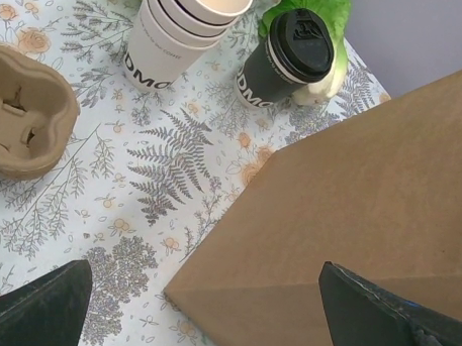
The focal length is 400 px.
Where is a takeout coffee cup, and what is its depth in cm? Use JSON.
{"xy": [155, 59], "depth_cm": 40.7}
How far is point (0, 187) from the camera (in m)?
0.37
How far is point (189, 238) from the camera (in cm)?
45.8
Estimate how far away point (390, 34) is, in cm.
69.5
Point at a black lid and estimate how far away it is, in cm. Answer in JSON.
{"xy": [299, 35], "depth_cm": 45.4}
